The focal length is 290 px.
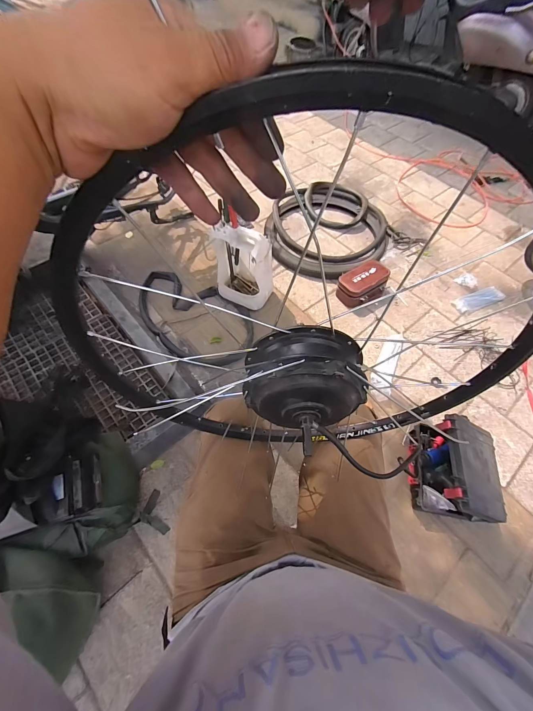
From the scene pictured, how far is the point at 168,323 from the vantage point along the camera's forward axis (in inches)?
50.46

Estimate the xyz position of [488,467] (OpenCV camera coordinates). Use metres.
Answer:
(0.660, 0.333, 0.837)

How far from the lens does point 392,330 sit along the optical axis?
4.213 feet

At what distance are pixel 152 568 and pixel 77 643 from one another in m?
0.223

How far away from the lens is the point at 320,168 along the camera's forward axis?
6.209 ft

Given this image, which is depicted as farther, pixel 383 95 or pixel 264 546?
pixel 264 546

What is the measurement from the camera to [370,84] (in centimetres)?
16.5

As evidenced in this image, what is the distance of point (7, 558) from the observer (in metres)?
0.746

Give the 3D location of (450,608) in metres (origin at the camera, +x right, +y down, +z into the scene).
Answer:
(0.520, 0.715, 0.784)

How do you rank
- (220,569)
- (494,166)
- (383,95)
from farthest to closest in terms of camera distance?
1. (494,166)
2. (220,569)
3. (383,95)

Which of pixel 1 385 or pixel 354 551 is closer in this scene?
pixel 354 551

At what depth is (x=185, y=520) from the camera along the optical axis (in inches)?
21.58

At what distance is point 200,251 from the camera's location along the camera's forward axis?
4.918ft

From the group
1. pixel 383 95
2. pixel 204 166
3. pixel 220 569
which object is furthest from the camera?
pixel 220 569

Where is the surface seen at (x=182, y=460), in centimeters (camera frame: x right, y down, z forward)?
(-29.0, 36.6, 101.3)

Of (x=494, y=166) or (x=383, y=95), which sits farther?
(x=494, y=166)

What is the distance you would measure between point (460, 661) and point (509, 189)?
2.403 m

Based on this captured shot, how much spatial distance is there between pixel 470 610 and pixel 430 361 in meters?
0.827

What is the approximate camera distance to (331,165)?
1.892 metres

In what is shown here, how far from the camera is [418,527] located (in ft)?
2.941

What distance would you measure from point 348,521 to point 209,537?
248mm

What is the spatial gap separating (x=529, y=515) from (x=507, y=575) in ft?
0.709

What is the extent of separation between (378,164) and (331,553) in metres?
2.248
